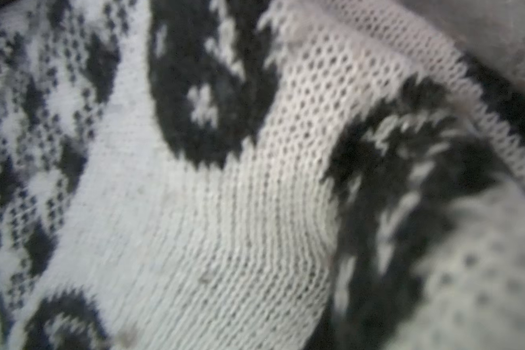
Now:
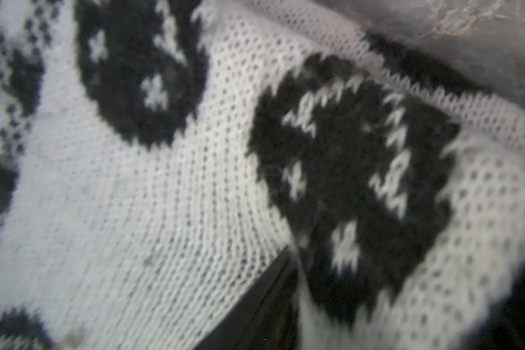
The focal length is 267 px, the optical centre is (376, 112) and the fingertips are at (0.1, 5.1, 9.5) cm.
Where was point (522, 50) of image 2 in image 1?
out of view
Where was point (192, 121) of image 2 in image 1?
[250, 146]
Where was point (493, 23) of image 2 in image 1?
out of view
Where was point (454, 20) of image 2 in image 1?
out of view
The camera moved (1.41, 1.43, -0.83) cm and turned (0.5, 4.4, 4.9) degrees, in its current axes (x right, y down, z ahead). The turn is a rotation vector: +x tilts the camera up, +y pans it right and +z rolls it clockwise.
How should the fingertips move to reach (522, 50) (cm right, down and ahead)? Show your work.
In image 1: out of view, so can't triangulate
Depth ≈ 9.2 cm
Right of the camera = (x - centre x) * depth / focal length = (522 - 376) * 9.2 / 267 = 5.0 cm
Down from the camera = (y - centre y) * depth / focal length = (50 - 112) * 9.2 / 267 = -2.1 cm
From the fingertips = (right, down, depth) - fingertips = (5.0, -2.1, 9.2) - (0.1, 5.1, 9.5) = (4.9, -7.2, -0.3) cm
Between the fingers? no
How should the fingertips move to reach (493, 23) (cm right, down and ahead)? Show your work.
In image 1: out of view, so can't triangulate
Depth ≈ 9.4 cm
Right of the camera ≈ 4.1 cm
Down from the camera ≈ -2.9 cm
From the fingertips = (right, down, depth) - fingertips = (4.1, -2.9, 9.4) - (0.1, 5.1, 9.5) = (4.0, -8.0, -0.1) cm
Between the fingers? no
